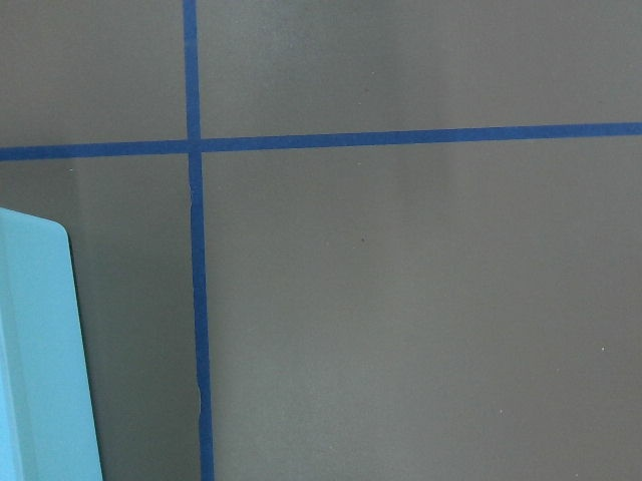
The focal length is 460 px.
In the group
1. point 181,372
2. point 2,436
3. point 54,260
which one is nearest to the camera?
point 2,436

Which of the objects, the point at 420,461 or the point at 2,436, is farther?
the point at 420,461

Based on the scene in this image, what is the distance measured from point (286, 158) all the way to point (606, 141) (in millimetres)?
251

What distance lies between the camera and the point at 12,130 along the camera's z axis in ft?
1.144

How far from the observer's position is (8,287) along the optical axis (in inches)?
10.08

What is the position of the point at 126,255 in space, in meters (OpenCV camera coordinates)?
(-0.147, 0.012, 0.351)

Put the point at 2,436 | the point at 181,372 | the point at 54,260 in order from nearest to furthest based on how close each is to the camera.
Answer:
1. the point at 2,436
2. the point at 54,260
3. the point at 181,372

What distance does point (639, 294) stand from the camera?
36.4 cm

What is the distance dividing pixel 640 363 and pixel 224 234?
1.122 ft

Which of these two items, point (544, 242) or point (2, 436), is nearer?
point (2, 436)

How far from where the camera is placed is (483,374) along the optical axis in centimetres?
36.0

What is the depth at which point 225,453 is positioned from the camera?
35.4cm

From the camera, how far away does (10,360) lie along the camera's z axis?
24.7 centimetres

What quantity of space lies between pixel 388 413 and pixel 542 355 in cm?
12.8

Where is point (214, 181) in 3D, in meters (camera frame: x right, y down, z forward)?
(-0.082, -0.044, 0.354)

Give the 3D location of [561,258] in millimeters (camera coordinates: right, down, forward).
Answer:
(188, 15, 362)

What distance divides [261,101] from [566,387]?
0.326 m

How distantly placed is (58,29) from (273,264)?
24.2 centimetres

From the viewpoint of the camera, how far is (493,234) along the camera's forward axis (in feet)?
1.182

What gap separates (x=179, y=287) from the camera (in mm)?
353

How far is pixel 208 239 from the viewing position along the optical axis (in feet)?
1.160

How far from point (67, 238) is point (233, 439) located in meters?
0.197
